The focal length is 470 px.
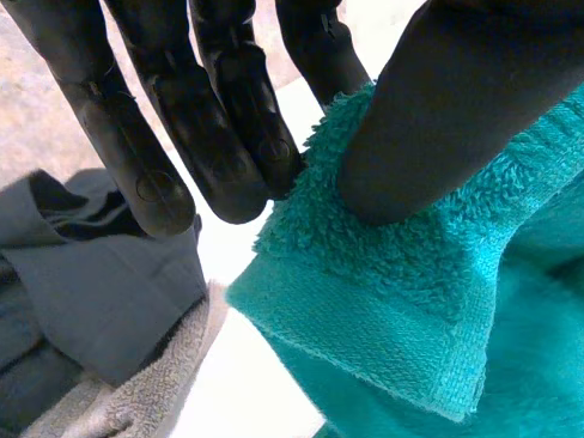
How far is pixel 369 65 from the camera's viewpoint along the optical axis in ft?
2.323

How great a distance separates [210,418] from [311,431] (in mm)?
67

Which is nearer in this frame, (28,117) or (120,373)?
(120,373)

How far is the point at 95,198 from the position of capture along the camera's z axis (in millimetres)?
349

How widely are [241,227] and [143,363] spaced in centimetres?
18.0

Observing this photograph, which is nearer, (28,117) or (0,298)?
(0,298)

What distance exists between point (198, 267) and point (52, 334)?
0.105 meters

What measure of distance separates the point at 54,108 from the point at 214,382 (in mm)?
484

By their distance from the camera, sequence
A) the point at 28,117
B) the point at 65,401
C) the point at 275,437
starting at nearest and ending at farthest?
the point at 275,437, the point at 65,401, the point at 28,117

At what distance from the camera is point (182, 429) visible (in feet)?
0.914

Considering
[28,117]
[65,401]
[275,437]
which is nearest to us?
[275,437]

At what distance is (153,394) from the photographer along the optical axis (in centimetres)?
27.3

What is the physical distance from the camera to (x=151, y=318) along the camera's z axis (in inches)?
11.70

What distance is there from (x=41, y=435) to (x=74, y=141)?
0.460 m

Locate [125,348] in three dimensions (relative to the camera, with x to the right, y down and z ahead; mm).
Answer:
(-103, 80, 286)

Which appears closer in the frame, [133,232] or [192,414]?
[192,414]

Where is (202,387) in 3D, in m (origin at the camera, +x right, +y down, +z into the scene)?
(-0.058, 0.109, 0.301)

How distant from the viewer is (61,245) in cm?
30.2

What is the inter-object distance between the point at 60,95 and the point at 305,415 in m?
0.548

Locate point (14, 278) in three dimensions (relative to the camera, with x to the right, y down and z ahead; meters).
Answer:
(-0.177, 0.038, 0.296)

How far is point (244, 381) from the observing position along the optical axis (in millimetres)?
294

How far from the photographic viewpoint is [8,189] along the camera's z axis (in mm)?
290

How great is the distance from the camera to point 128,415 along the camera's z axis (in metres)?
0.263
